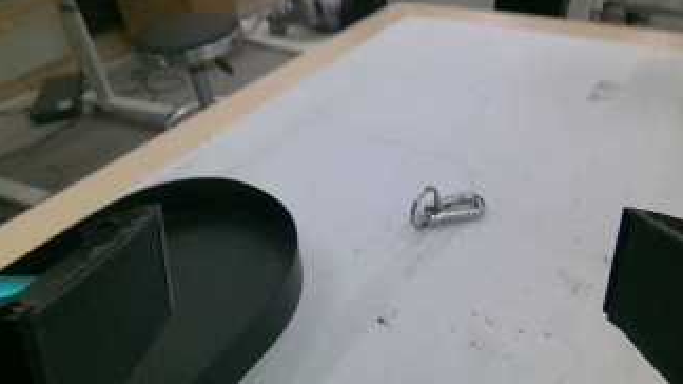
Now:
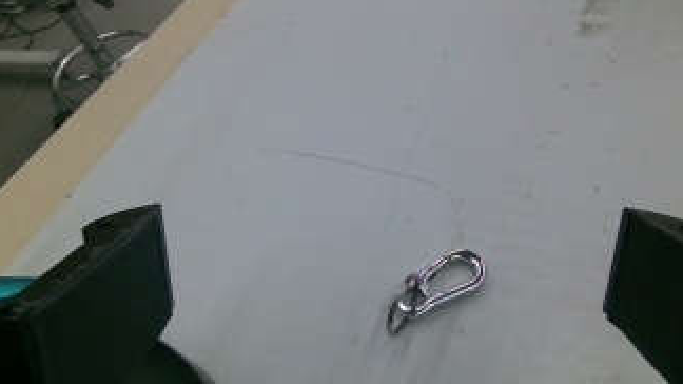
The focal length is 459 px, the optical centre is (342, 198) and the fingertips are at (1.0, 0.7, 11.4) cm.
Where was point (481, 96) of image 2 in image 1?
[506, 123]
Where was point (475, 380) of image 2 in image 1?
[464, 260]
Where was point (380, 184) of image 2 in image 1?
[423, 157]
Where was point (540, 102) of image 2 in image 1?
[548, 131]
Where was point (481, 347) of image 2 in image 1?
[473, 245]
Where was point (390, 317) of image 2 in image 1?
[414, 221]
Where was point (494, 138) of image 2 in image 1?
[510, 145]
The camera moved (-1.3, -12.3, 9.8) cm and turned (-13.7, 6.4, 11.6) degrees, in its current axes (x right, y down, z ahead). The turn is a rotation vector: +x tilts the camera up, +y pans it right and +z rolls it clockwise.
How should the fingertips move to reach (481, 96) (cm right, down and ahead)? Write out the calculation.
Same point in image 1: (506, 123)
Lens distortion: small
Without the rotation = (506, 123) rotated by (13.7, -6.4, -11.6) degrees = (430, -20)
Disparity in y = -20 - 96 = -116 px
Pixels from centre = -20 - 198 = -218 px
Depth = (focal length * move down - pixels from centre * move ahead) / disparity = (459 * (-12.3) - (-218) * 9.8) / (-116) = (-5645.7 - (-2136.4)) / (-116) = -3509.3 / (-116) = 30.3 cm
Right of the camera = (x - centre x) * depth / focal length = (481 - 342) * 30.3 / 459 = 9.2 cm
Down from the camera = (y - centre y) * depth / focal length = (96 - 198) * 30.3 / 459 = -6.7 cm
Offset = (right, down, depth) - fingertips = (9.2, -6.7, 30.3) - (1.0, 0.7, 11.4) = (8.2, -7.4, 18.9) cm
Is that point where the fingertips would close? no
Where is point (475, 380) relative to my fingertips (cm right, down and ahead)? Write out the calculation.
Same point in image 1: (464, 260)
Lens distortion: small
Without the rotation = (464, 260) rotated by (13.7, -6.4, -11.6) degrees = (409, 130)
Disparity in y = 130 - 380 = -250 px
Pixels from centre = 130 - 198 = -68 px
Depth = (focal length * move down - pixels from centre * move ahead) / disparity = (459 * (-12.3) - (-68) * 9.8) / (-250) = (-5645.7 - (-666.4)) / (-250) = -4979.3 / (-250) = 19.9 cm
Right of the camera = (x - centre x) * depth / focal length = (475 - 342) * 19.9 / 459 = 5.8 cm
Down from the camera = (y - centre y) * depth / focal length = (380 - 198) * 19.9 / 459 = 7.9 cm
Offset = (right, down, depth) - fingertips = (5.8, 7.9, 19.9) - (1.0, 0.7, 11.4) = (4.8, 7.2, 8.5) cm
Is that point where the fingertips would close? no
